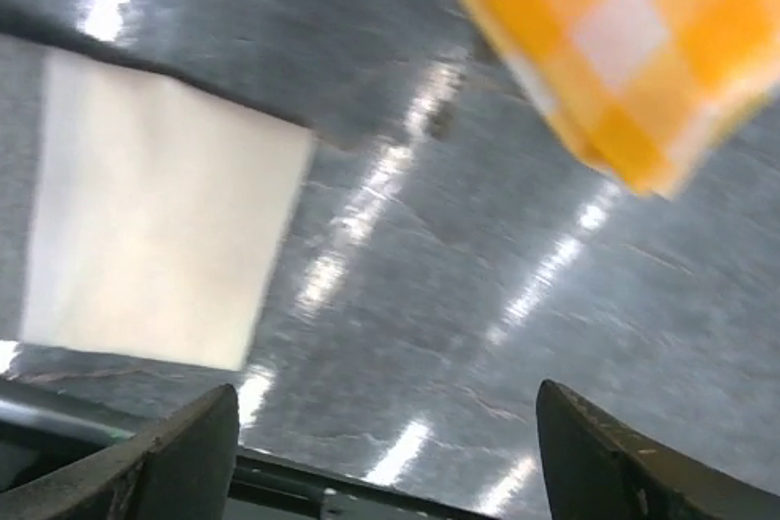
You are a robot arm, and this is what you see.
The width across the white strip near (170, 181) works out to 0.072 m.
